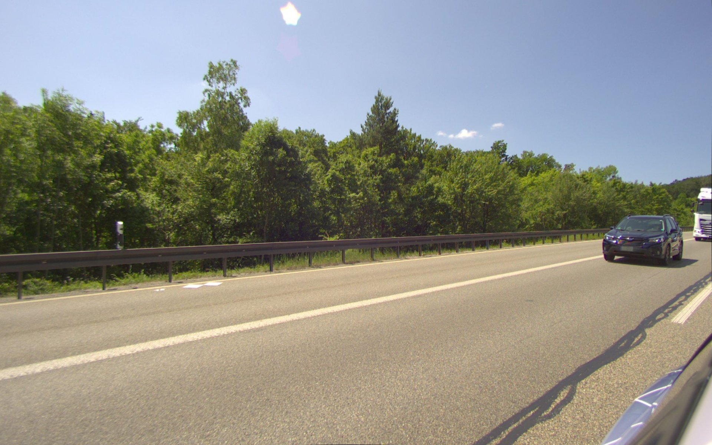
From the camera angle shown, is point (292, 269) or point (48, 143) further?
point (48, 143)

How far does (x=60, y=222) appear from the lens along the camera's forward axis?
1492 centimetres

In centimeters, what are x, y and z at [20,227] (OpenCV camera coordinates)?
(-1166, 32, 1299)

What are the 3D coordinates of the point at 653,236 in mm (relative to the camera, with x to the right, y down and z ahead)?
(10048, 593, 12250)

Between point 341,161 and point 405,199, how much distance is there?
32.5 ft

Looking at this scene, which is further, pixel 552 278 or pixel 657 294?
pixel 552 278

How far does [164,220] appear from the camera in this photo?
19.5 metres

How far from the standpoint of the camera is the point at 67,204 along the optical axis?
49.1ft

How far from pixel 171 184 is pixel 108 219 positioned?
401cm

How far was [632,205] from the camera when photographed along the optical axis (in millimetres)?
55677

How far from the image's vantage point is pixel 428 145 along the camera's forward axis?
181 feet

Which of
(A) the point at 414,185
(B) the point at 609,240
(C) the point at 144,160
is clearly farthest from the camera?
(A) the point at 414,185

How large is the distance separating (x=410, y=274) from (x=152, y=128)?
18.2m

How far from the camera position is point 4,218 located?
1264 cm

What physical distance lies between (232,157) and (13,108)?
849 centimetres

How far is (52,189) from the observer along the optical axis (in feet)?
44.6

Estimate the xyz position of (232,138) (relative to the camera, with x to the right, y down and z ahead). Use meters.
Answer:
(-7.32, -4.69, 22.62)

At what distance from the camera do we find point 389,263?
11768mm

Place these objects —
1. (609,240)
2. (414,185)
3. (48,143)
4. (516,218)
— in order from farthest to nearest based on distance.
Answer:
(516,218)
(414,185)
(609,240)
(48,143)

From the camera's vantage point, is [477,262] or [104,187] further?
[104,187]

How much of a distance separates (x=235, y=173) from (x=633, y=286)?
16.9 m

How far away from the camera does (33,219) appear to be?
518 inches

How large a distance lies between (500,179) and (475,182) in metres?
3.27
